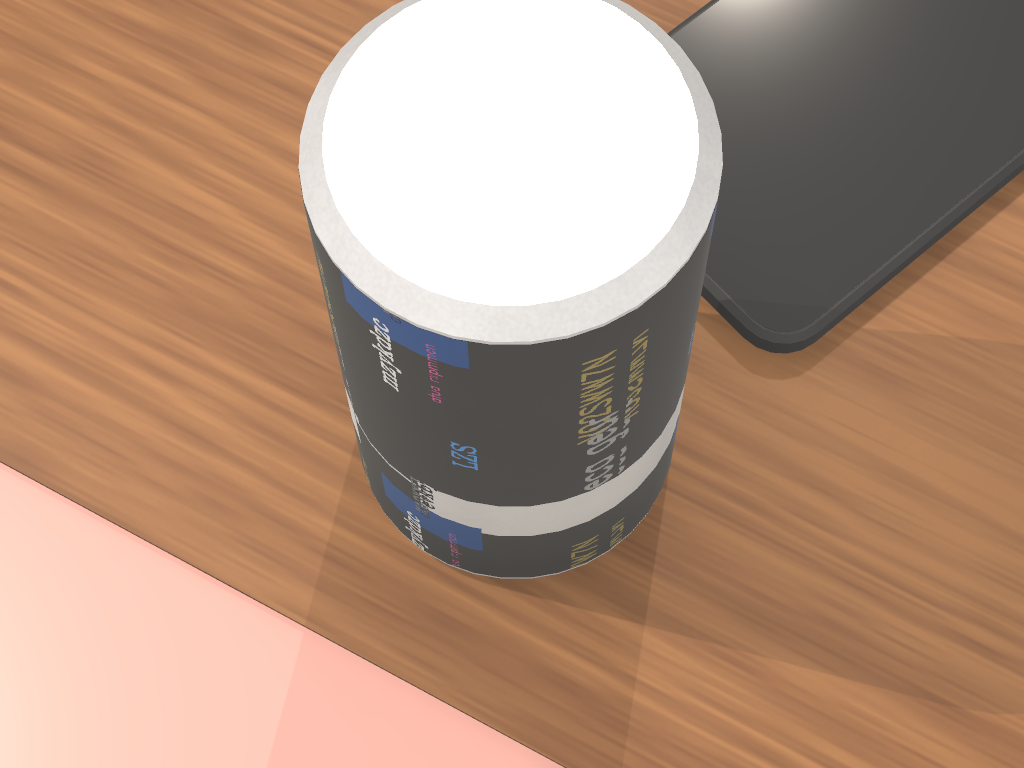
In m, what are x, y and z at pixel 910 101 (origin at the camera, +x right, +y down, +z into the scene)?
(0.089, -0.063, 0.428)

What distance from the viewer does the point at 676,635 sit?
0.388 metres

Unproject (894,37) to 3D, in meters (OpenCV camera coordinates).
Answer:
(0.087, -0.079, 0.435)

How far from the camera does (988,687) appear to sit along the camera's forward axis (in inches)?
15.06

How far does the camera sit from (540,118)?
0.295 metres

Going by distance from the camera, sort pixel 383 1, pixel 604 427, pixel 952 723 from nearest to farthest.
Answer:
pixel 604 427, pixel 952 723, pixel 383 1

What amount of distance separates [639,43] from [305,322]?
0.139m

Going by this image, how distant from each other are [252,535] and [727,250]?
0.118 metres

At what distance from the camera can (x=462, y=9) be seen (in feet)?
0.995

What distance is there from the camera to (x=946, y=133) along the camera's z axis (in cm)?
42.5

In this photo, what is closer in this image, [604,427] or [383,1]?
[604,427]

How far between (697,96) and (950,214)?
13.7 centimetres

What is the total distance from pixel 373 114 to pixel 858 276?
0.495ft

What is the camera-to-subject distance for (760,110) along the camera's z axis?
0.428 m

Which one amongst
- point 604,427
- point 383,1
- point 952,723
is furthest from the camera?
point 383,1

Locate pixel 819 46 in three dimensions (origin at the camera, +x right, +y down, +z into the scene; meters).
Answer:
(0.070, -0.077, 0.434)

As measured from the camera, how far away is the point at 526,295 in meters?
0.283

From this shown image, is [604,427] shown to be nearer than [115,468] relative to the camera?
Yes

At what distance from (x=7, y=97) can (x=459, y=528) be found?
160 millimetres

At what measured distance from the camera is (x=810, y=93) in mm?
429

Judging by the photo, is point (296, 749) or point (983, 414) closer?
point (296, 749)

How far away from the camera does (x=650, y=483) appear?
0.376 m

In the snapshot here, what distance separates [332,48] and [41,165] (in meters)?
0.072
